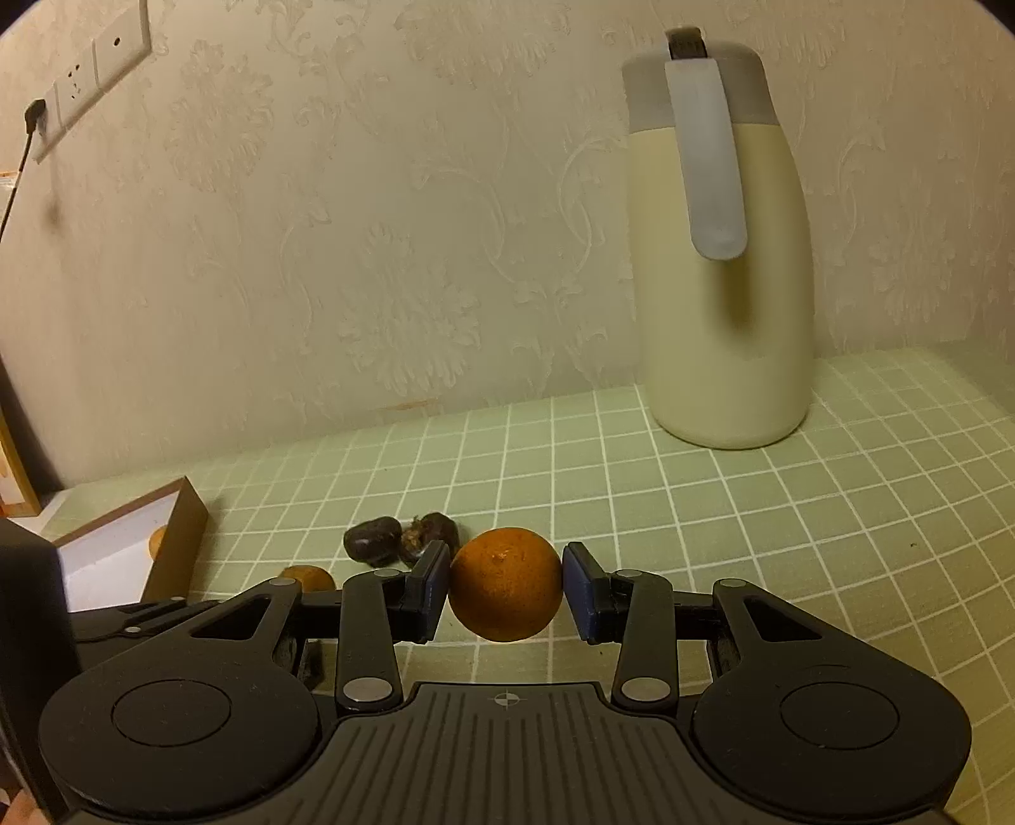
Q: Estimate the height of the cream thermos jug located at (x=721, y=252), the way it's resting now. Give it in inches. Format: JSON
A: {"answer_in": 10.1}
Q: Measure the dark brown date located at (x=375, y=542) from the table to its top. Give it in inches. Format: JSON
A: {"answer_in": 1.0}
